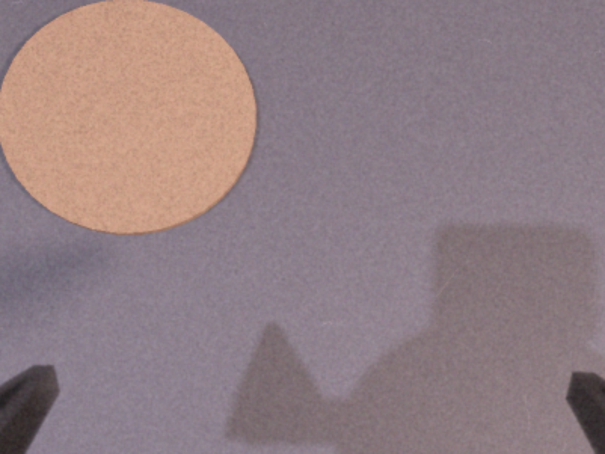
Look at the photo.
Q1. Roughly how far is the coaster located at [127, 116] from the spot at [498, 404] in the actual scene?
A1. Best guess: 174 millimetres.

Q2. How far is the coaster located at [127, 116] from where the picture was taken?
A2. Approximately 210 millimetres.

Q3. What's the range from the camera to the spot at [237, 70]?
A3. That's 221 millimetres.

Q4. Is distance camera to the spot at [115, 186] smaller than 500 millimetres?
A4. Yep.

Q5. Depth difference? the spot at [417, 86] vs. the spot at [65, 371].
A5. About 43 millimetres further away.

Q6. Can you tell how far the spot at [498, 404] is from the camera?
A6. Looks like 206 millimetres.

